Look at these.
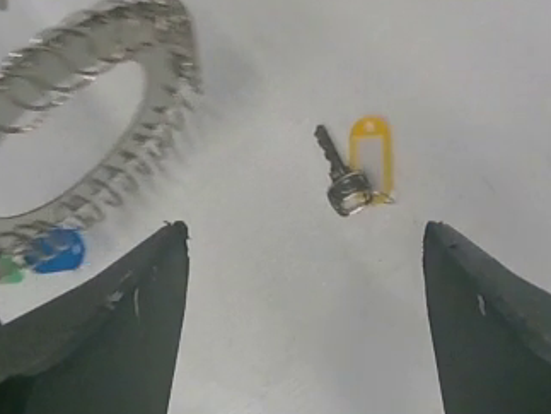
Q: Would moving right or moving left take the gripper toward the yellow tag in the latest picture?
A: right
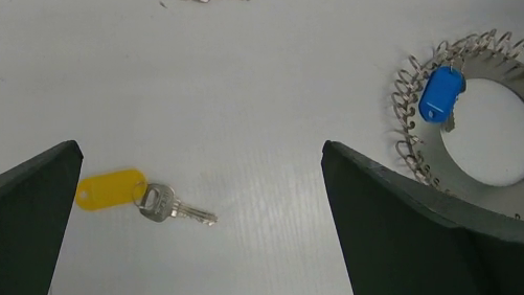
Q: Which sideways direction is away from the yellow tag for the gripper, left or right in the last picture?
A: right
